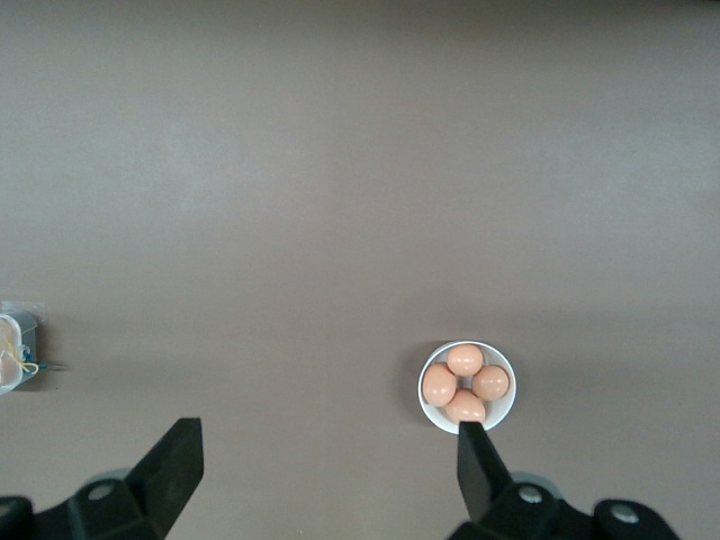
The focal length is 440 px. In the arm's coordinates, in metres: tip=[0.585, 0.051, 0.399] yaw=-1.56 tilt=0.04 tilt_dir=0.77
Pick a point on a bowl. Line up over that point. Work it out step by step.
Bowl: at (496, 410)
Spot straight below the gripper: (359, 290)
Error right in the image: about 0.169 m
Error up in the image: about -0.148 m
Image right, in the arm's axes = (cos(yaw), sin(yaw)) = (cos(-1.56), sin(-1.56)) = (0.011, -1.000)
Image up, in the arm's axes = (-sin(yaw), cos(yaw)) = (1.000, 0.011)
Move = error right * image right + error up * image up = 0.169 * (0.011, -1.000) + (-0.148) * (1.000, 0.011) = (-0.146, -0.171) m
Target = tip + move = (0.585, 0.051) + (-0.146, -0.171) = (0.439, -0.120) m
Length of the move = sqrt((-0.146)^2 + (-0.171)^2) = 0.225 m
Lined up before the move (within 0.02 m)? 0.225 >= 0.02, so no
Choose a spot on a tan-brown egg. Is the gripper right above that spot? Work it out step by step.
Tan-brown egg: at (466, 407)
Spot straight below the gripper: (359, 290)
Error right in the image: about 0.128 m
Error up in the image: about -0.137 m
Image right, in the arm's axes = (cos(yaw), sin(yaw)) = (cos(-1.56), sin(-1.56)) = (0.011, -1.000)
Image up, in the arm's axes = (-sin(yaw), cos(yaw)) = (1.000, 0.011)
Move = error right * image right + error up * image up = 0.128 * (0.011, -1.000) + (-0.137) * (1.000, 0.011) = (-0.136, -0.130) m
Target = tip + move = (0.585, 0.051) + (-0.136, -0.130) = (0.449, -0.079) m
Length of the move = sqrt((-0.136)^2 + (-0.130)^2) = 0.188 m
Lined up (within 0.02 m)? 0.188 >= 0.02, so no
